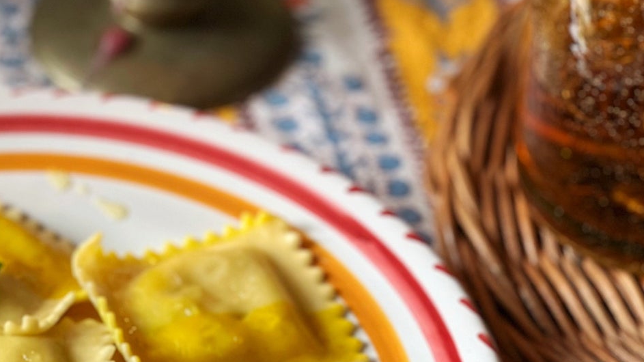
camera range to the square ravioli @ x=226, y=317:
63 centimetres.
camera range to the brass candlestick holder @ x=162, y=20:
76 centimetres.
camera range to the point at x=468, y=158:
70 centimetres.
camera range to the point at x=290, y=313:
63 centimetres.
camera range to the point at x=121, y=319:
63 centimetres.
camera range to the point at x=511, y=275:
67 centimetres.
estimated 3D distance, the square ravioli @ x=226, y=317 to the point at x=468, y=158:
12 centimetres.
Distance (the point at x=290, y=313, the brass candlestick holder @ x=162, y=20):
17 centimetres.
